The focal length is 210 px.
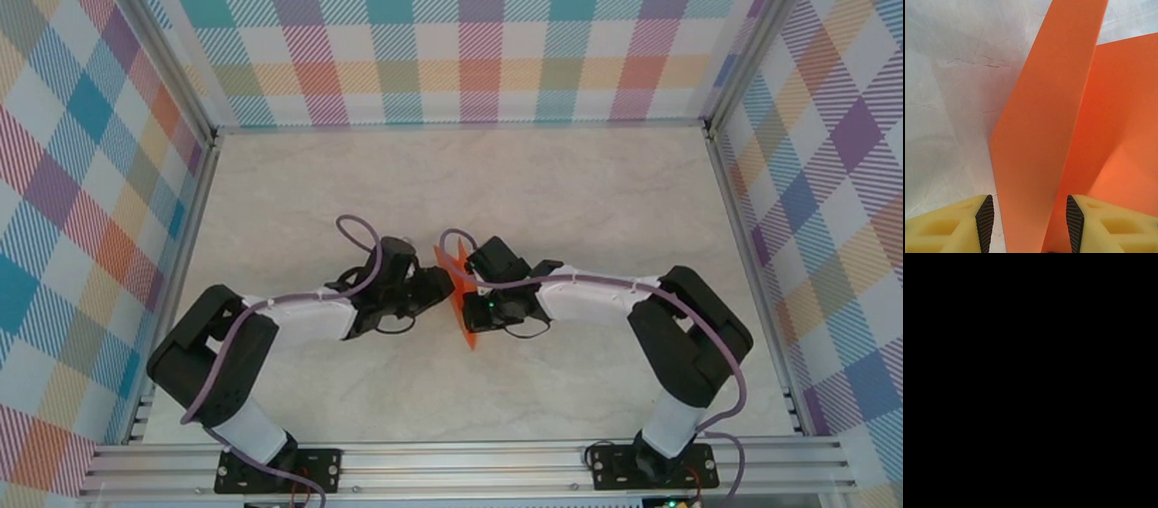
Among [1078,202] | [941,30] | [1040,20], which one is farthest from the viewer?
[1040,20]

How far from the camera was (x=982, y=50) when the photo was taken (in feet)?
0.387

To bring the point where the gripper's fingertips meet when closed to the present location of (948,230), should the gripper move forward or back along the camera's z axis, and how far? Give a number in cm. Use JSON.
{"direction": "back", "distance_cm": 2.2}

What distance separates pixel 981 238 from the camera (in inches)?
2.83

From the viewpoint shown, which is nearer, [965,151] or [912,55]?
[912,55]

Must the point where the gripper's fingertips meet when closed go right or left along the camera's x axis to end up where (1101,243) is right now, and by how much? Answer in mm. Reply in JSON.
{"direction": "right", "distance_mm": 19}

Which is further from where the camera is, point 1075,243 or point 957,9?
point 957,9

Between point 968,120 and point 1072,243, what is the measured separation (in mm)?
79

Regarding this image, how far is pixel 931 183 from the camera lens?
0.339 ft

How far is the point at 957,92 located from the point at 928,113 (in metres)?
0.018

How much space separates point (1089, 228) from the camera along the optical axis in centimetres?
6.3

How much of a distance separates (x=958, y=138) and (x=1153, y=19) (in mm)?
341

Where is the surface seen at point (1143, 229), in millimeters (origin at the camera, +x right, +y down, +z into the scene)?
(33, 31, 62)

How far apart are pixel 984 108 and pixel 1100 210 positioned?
0.082 m

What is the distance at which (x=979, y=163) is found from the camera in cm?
12.2

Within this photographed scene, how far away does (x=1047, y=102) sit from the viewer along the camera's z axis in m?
0.101

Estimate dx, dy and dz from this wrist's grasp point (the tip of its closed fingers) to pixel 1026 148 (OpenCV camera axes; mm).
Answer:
(-2, -24, 19)

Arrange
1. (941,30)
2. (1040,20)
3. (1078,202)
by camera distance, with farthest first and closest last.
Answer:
(1040,20) → (941,30) → (1078,202)

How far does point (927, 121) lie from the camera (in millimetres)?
100

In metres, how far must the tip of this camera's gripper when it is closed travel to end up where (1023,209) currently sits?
0.033

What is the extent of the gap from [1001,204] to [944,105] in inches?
2.77

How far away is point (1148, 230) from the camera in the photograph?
61 millimetres

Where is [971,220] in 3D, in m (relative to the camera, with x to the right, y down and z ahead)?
(-0.020, 0.031, 0.066)

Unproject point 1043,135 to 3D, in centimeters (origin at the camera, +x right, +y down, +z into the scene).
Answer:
(0.6, 0.4, 10.5)

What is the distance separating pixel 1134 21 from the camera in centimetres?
26.2

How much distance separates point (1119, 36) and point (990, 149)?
0.203 metres

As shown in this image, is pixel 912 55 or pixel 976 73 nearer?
pixel 912 55
